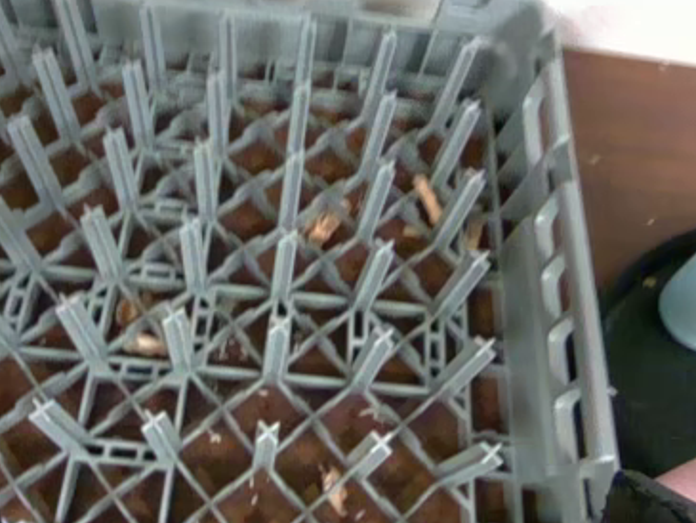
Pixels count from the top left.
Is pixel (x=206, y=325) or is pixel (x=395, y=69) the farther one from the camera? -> pixel (x=395, y=69)
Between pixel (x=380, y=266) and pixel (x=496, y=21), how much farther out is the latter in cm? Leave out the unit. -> 11.2
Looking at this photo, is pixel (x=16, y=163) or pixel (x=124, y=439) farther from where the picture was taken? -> pixel (x=16, y=163)
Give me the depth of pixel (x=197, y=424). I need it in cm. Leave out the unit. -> 36.0
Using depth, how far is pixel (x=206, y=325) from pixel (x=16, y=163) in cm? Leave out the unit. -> 18.4
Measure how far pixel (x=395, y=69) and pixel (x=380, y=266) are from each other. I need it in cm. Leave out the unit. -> 22.2
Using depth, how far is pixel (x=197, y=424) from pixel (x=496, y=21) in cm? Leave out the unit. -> 34.9
